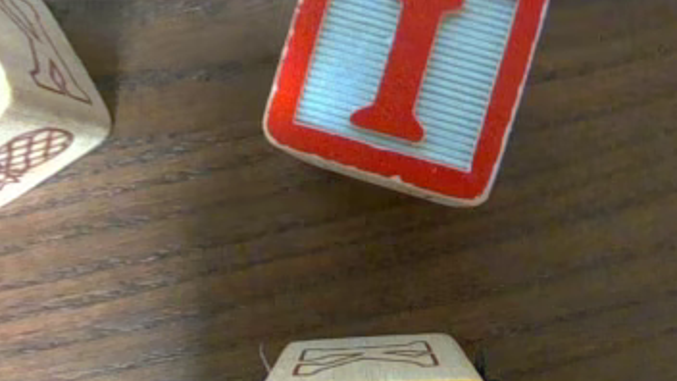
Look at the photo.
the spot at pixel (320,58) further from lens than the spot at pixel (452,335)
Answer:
no
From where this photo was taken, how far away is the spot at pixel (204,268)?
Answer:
0.110 metres
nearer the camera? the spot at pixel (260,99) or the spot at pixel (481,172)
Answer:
the spot at pixel (481,172)
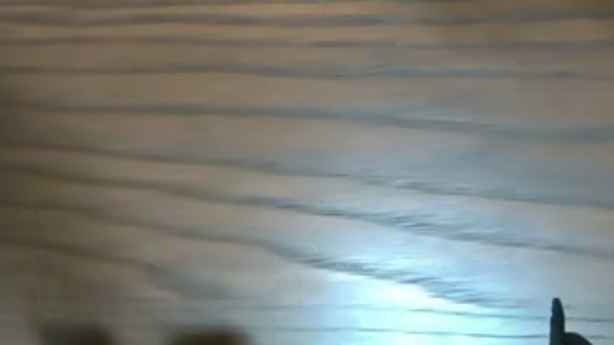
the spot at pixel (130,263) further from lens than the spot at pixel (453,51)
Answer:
yes
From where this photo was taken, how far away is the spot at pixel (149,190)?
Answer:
0.199 metres
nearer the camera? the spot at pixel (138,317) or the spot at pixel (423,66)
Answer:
the spot at pixel (423,66)
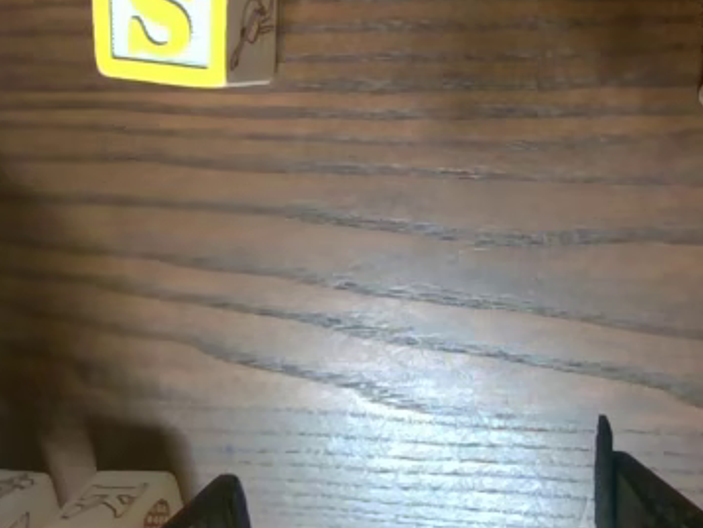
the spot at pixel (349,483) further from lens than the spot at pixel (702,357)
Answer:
yes
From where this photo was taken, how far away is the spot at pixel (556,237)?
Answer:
0.159 metres
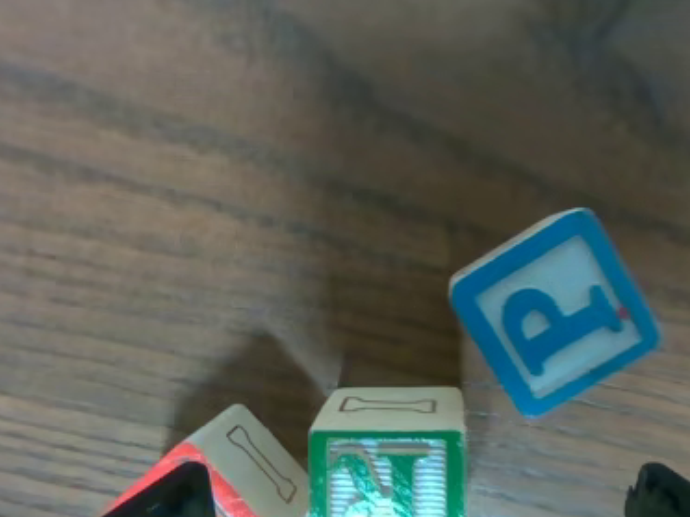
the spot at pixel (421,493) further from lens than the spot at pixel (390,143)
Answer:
no
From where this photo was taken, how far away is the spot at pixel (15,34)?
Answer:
0.157 metres
